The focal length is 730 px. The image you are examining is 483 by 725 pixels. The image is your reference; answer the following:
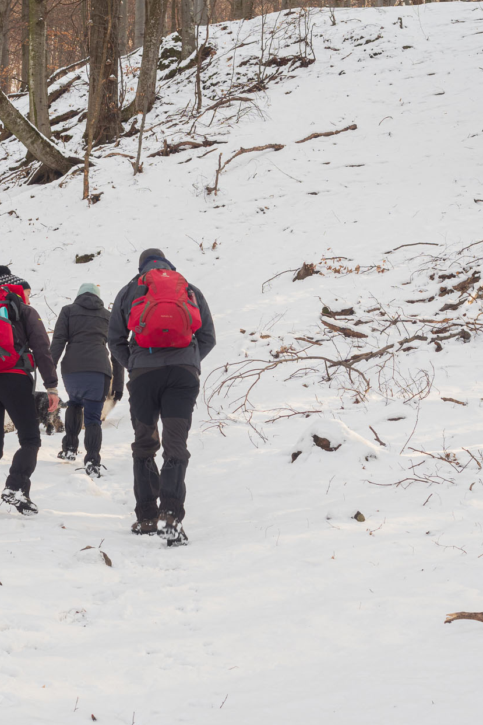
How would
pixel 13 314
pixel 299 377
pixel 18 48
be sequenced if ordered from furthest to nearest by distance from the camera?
1. pixel 18 48
2. pixel 299 377
3. pixel 13 314

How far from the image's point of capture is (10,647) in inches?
130

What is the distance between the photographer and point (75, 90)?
18.5 m

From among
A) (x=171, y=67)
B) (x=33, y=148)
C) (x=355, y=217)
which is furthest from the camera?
(x=171, y=67)

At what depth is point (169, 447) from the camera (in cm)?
496

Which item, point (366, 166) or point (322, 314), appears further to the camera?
point (366, 166)

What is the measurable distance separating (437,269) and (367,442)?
4.18m

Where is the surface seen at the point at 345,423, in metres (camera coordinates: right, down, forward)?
(0.90, 0.51, 6.41)

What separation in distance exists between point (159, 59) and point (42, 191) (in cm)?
638

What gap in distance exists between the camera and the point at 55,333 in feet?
22.1

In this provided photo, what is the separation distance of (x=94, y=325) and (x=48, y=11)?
1078cm

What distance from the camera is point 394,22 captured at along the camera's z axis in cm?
1712

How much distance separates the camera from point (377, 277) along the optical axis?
374 inches

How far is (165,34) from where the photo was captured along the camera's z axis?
2023 centimetres

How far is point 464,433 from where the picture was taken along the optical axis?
19.0 ft

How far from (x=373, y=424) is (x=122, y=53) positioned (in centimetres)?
1658

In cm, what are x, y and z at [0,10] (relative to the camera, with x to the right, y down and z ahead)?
(-741, -1079, 2130)

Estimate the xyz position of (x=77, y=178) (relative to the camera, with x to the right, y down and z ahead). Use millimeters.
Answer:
(-3244, -3620, 14047)

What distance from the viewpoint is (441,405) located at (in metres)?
6.35

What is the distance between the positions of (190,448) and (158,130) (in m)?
10.2

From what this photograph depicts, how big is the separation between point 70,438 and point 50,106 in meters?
13.7

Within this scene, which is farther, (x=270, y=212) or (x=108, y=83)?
(x=108, y=83)
